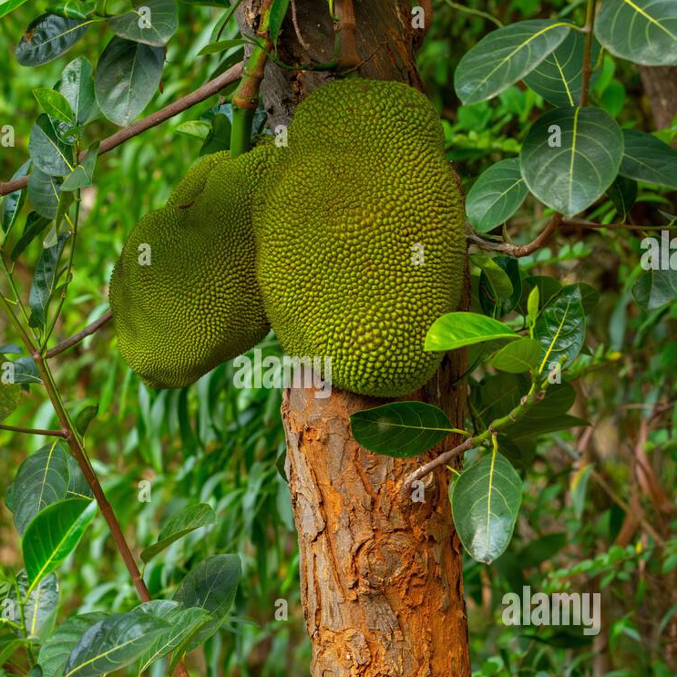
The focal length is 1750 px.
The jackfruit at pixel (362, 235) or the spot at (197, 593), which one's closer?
the jackfruit at pixel (362, 235)
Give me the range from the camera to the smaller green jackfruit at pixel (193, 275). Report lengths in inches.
about 85 inches
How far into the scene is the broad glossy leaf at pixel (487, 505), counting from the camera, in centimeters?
about 189 centimeters
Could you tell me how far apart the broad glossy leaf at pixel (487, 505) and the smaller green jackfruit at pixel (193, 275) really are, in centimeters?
about 50 centimeters
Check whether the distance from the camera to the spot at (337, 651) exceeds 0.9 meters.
yes
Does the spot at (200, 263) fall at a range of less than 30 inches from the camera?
no
